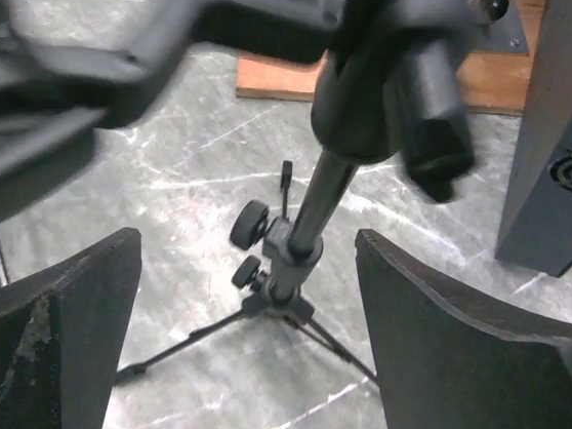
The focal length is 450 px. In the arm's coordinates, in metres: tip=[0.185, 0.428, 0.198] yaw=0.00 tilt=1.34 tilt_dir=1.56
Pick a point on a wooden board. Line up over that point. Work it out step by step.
Wooden board: pixel (495, 73)
Going straight down, the gripper lands at: (246, 314)
Offset right in the image ≈ 0.224 m
Offset up in the image ≈ 0.222 m
Image right, in the arm's axes = (cos(yaw), sin(yaw)) = (cos(0.00), sin(0.00)) = (1.000, 0.000)
Image up, in the arm's axes = (-sin(yaw), cos(yaw)) = (0.000, 1.000)
Move = offset right × image right + offset up × image up = 0.224 × (1.000, 0.000) + 0.222 × (0.000, 1.000) = (0.224, 0.222) m
Target = tip + move = (0.185, 0.428) + (0.224, 0.222) = (0.409, 0.650) m
Length of the move = √(0.224² + 0.222²) = 0.315 m
Lined up before moving (within 0.02 m)? 0.315 ≥ 0.02, so no
